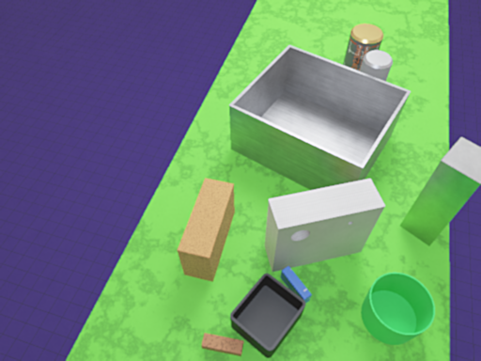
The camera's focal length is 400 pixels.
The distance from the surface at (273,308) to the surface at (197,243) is 15.1 centimetres.
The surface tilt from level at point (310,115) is 0 degrees.
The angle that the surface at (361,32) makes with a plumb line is 89 degrees.
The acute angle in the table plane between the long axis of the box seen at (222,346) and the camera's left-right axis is 11 degrees.
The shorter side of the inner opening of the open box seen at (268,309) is 6.6 centimetres.
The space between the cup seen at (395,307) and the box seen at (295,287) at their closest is 7.5 centimetres.
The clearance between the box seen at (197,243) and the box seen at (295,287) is 9.9 centimetres.
